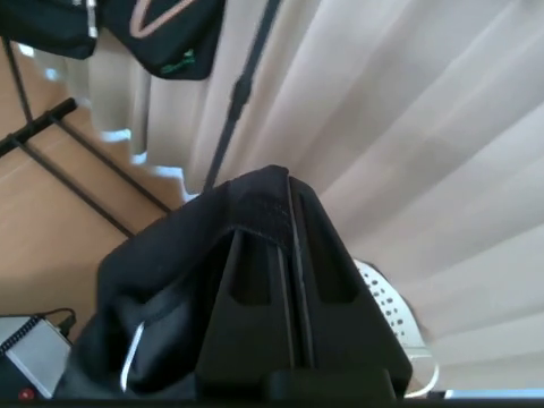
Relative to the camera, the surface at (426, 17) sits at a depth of 0.633 metres.
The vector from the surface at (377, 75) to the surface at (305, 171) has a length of 0.369 metres.
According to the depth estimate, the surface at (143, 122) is 1.258 metres from the camera.
